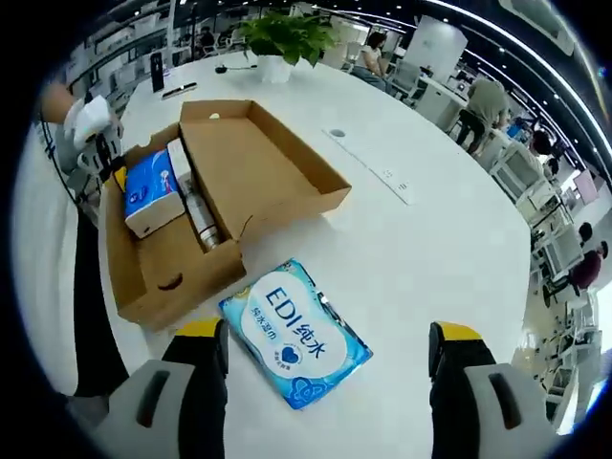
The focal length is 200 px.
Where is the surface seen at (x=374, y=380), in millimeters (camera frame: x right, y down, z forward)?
(52, 143, 154)

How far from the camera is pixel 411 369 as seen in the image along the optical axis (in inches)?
6.26

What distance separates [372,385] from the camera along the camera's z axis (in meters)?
0.15

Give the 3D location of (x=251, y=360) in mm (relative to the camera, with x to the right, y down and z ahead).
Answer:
(-63, 114, 147)

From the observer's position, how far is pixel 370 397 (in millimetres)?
150

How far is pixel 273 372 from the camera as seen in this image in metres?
0.14

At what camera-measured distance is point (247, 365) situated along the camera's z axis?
0.15 metres

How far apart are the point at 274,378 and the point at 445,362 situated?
5.71 inches

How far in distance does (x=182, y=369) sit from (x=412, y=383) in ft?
0.70

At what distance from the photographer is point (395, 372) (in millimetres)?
158

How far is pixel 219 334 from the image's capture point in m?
0.08

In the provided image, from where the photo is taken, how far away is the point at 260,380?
0.482 ft

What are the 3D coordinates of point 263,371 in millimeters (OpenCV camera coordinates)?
(-53, 125, 147)

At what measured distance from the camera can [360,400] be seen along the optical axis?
5.89 inches
